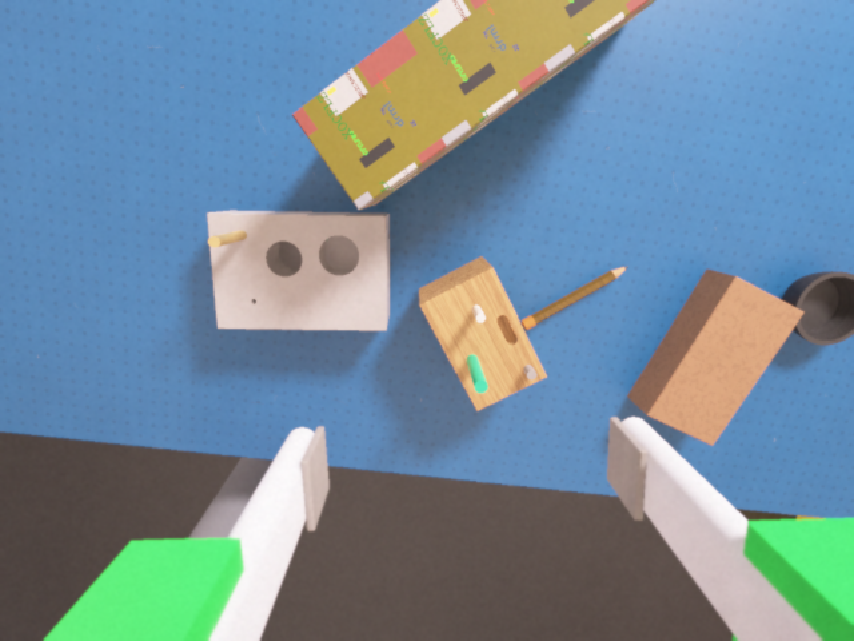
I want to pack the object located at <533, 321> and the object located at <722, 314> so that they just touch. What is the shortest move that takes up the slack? 3 inches
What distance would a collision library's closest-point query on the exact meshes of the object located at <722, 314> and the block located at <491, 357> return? 4 inches
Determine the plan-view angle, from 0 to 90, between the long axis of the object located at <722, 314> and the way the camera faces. 31°
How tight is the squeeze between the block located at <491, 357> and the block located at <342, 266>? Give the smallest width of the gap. 1 inch
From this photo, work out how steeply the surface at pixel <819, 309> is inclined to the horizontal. 0°
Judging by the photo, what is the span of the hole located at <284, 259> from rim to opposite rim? 1 inch
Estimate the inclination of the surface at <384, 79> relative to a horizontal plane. 0°
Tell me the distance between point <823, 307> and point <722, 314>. 5 inches
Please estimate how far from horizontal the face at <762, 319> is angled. 0°
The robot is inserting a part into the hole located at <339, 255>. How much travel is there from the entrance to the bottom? 1 inch
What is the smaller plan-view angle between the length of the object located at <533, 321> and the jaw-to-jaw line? 29°
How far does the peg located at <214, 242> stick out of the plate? 2 inches
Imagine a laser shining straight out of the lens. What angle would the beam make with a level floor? 75°
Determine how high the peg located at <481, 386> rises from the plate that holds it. 2 inches
